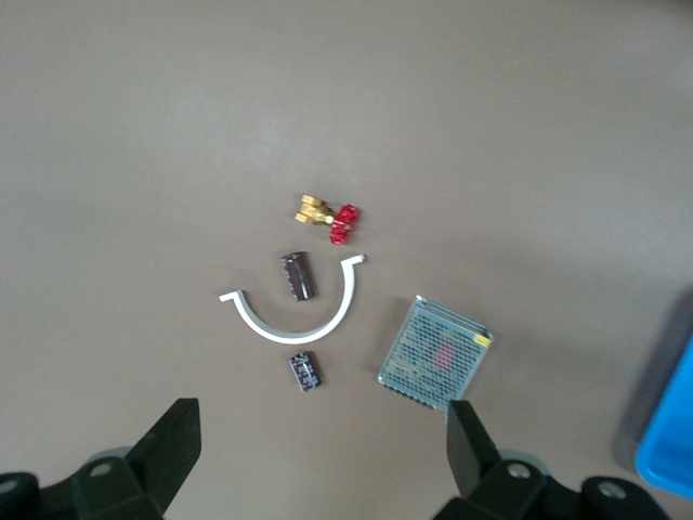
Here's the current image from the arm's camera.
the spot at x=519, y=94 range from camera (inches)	19.6
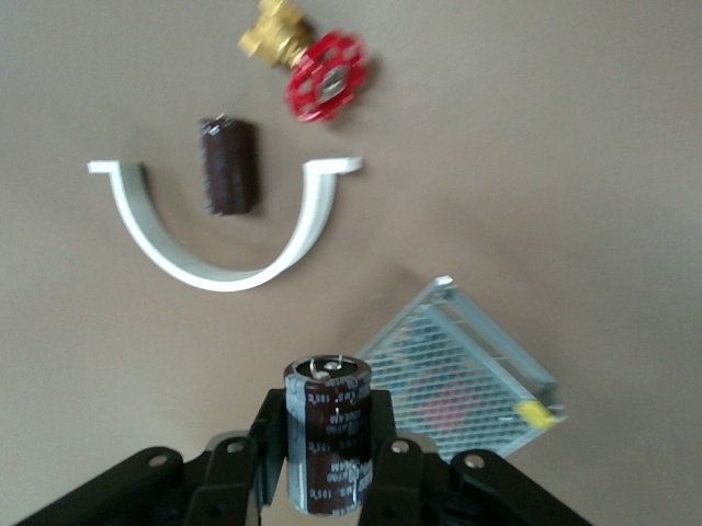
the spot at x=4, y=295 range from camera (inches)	16.2
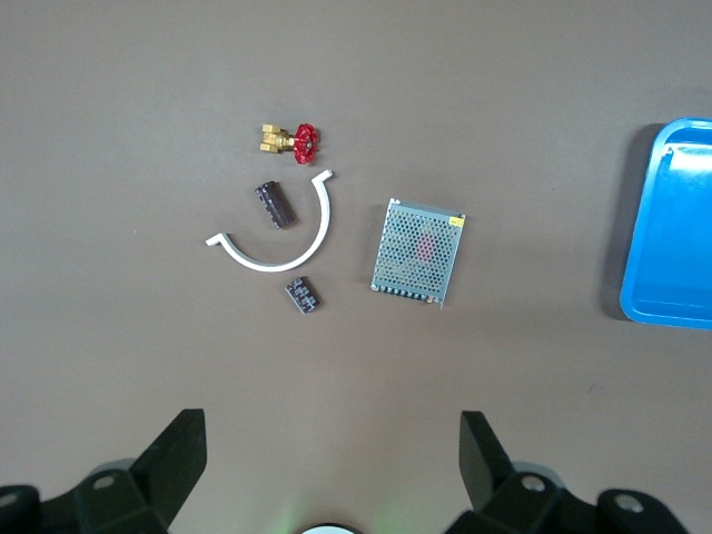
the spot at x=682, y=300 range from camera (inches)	23.2
